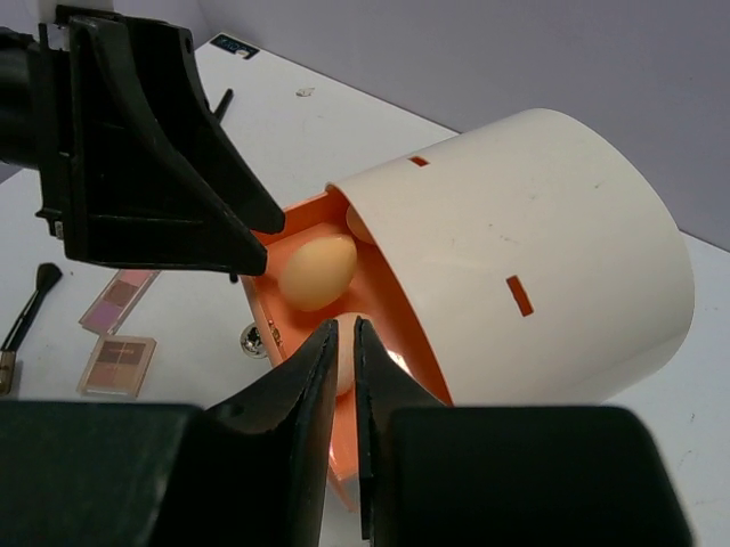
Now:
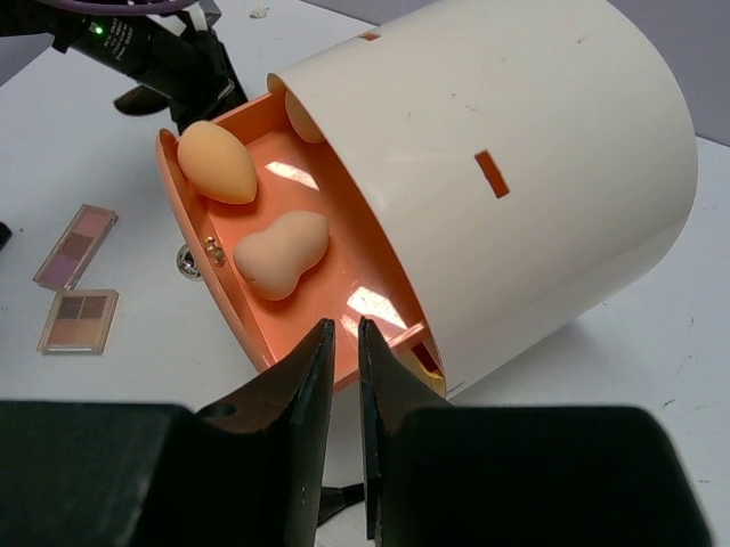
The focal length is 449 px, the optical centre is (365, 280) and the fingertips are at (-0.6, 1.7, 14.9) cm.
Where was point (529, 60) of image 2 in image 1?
[555, 200]
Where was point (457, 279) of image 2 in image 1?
[485, 382]
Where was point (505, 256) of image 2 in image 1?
[527, 365]
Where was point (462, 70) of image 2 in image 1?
[498, 203]
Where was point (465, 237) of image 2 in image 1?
[494, 347]
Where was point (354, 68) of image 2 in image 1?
[407, 191]
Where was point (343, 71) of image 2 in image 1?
[398, 193]
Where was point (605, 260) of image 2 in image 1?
[612, 369]
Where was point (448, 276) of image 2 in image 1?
[478, 379]
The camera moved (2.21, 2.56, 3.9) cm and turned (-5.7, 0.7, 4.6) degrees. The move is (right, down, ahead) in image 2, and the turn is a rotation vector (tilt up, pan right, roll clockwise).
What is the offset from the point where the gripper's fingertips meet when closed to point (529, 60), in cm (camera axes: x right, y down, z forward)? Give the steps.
Same point in image 1: (555, 200)
Lens distortion: small
With the camera's turn undone = (555, 200) rotated by (5.7, -0.7, -4.6) degrees = (544, 138)
Shift in y = 138 − 60 = 78 px
Pixels from centre = 138 − 280 = -142 px
Depth = (focal length × move down − pixels from centre × move ahead) / shift = (449 × 2.56 − (-142) × 3.9) / 78 = (1149.44 − (-553.8)) / 78 = 1703.24 / 78 = 21.8 cm
Right of the camera ≈ 8.1 cm
Down from the camera ≈ -10.8 cm
From the fingertips = (right, down, depth) − fingertips = (8.1, -10.8, 21.8) − (-0.6, 1.7, 14.9) = (8.7, -12.5, 6.9) cm
Is that point where the fingertips would close? no
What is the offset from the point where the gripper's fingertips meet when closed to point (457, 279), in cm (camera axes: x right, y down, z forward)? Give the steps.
Same point in image 1: (485, 382)
Lens distortion: small
With the camera's turn undone = (485, 382) rotated by (5.7, -0.7, -4.6) degrees = (483, 326)
Shift in y = 326 − 279 = 47 px
Pixels from centre = 326 − 280 = 46 px
Depth = (focal length × move down − pixels from centre × move ahead) / shift = (449 × 2.56 − 46 × 3.9) / 47 = (1149.44 − 179.4) / 47 = 970.04 / 47 = 20.6 cm
Right of the camera = (x − centre x) × depth / focal length = (457 − 365) × 20.6 / 449 = 4.2 cm
Down from the camera = (y − centre y) × depth / focal length = (279 − 280) × 20.6 / 449 = 0.0 cm
From the fingertips = (right, down, depth) − fingertips = (4.2, 0.0, 20.6) − (-0.6, 1.7, 14.9) = (4.8, -1.7, 5.7) cm
Is that point where the fingertips would close? no
